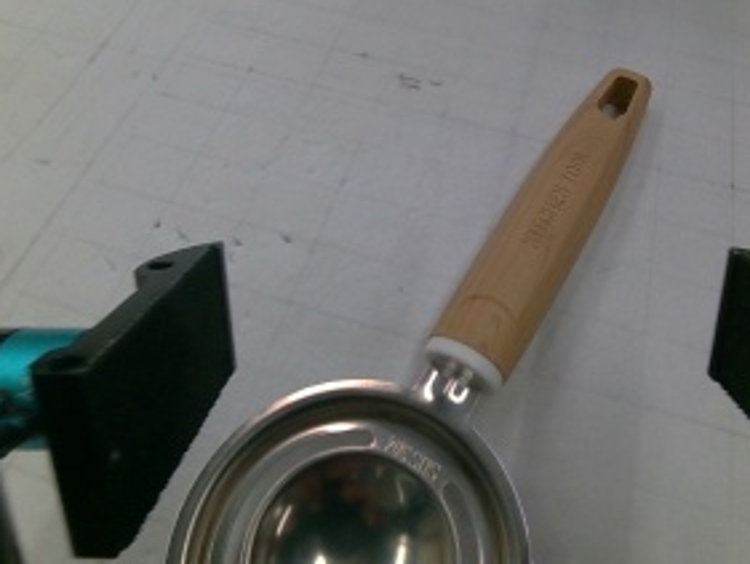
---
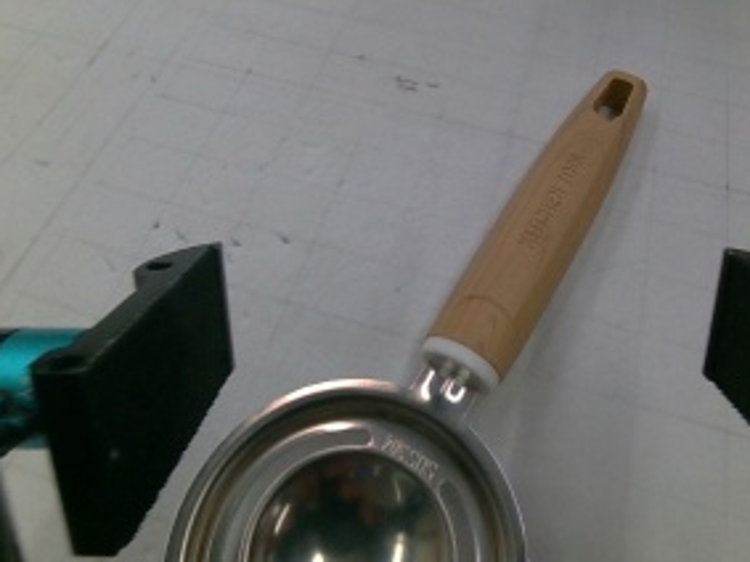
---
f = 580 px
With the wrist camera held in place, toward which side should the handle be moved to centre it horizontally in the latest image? left
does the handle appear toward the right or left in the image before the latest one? right
